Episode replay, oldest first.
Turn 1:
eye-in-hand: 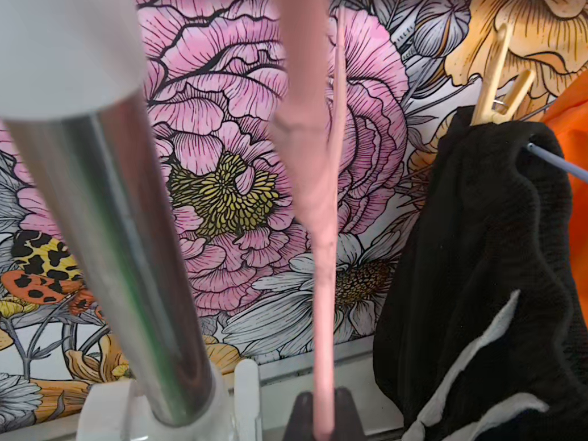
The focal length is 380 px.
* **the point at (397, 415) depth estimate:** 52 cm.
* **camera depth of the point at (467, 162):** 24 cm.
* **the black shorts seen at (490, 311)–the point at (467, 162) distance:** 9 cm.
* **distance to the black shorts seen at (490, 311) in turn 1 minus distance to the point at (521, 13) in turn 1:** -10 cm.
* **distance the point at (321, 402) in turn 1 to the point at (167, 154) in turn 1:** 27 cm.
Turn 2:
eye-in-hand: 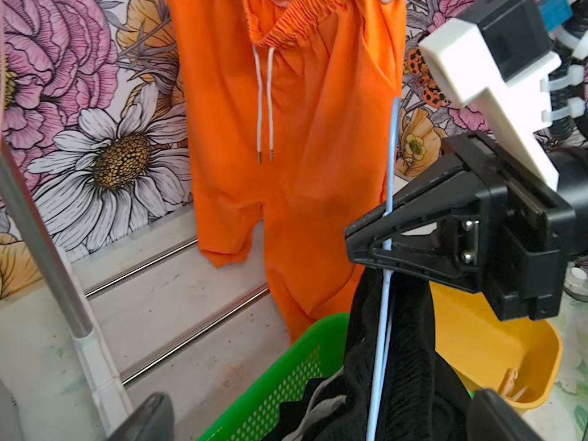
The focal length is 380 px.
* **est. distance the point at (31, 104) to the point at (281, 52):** 35 cm.
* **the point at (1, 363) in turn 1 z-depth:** 44 cm.
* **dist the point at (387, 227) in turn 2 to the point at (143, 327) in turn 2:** 49 cm.
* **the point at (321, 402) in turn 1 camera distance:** 9 cm.
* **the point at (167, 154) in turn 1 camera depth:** 32 cm.
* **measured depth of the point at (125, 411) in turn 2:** 46 cm.
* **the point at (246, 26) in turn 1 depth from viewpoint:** 26 cm.
